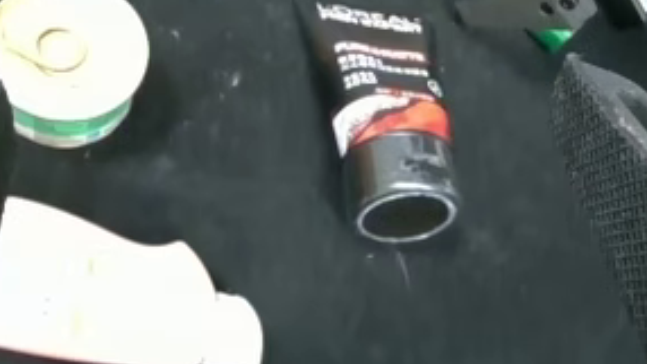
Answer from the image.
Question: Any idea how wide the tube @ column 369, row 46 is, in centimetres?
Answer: 4.8 centimetres.

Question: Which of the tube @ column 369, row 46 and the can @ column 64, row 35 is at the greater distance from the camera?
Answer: The tube.

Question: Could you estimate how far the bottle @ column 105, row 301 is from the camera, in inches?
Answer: 10.3 inches.

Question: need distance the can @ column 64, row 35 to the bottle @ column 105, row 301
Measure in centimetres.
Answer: 10.7 centimetres.

